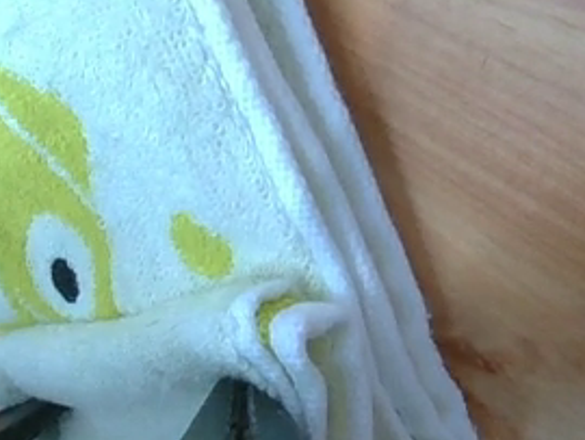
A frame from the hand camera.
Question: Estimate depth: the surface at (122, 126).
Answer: 13.3cm

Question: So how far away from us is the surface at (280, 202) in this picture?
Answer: 11.7cm

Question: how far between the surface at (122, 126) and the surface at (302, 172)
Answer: 3.4cm

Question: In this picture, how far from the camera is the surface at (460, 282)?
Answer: 11.9cm

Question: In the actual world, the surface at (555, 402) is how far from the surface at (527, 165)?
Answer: 3.5cm

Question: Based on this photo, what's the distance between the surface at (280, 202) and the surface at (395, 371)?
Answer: 3.0cm

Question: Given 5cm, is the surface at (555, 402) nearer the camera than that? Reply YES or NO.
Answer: NO

